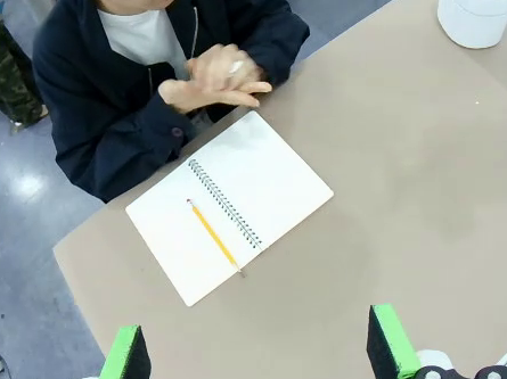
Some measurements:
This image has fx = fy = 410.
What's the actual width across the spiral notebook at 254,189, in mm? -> 280
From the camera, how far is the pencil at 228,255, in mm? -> 621
